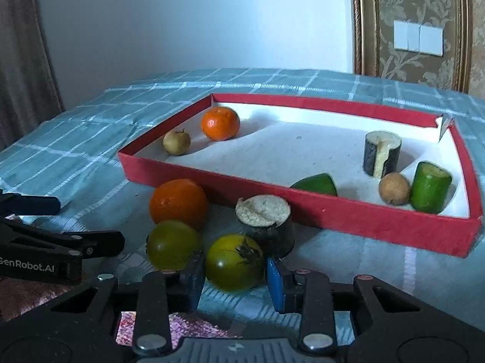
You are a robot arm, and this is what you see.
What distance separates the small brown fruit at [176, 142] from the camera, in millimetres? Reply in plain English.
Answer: In camera coordinates, the small brown fruit at [176, 142] has a depth of 300 mm.
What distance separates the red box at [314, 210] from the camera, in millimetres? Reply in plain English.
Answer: In camera coordinates, the red box at [314, 210] has a depth of 186 mm.
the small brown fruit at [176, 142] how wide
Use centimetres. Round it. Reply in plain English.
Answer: The width across the small brown fruit at [176, 142] works out to 3 cm.
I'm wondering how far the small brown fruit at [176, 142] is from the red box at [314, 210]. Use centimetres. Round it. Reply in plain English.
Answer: The distance from the red box at [314, 210] to the small brown fruit at [176, 142] is 18 cm.
